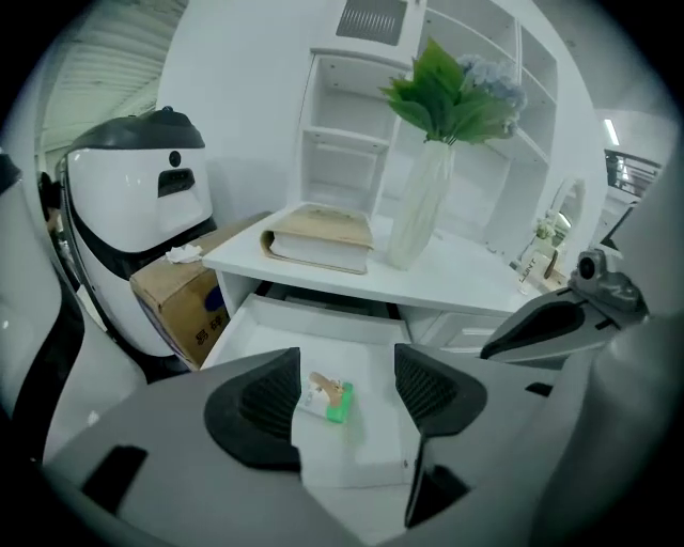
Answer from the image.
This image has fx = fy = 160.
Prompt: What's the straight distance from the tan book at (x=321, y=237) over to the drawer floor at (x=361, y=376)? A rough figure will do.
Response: 28 cm

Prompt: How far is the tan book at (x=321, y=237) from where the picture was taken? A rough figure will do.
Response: 21 cm

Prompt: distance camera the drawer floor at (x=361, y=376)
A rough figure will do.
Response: 29 cm

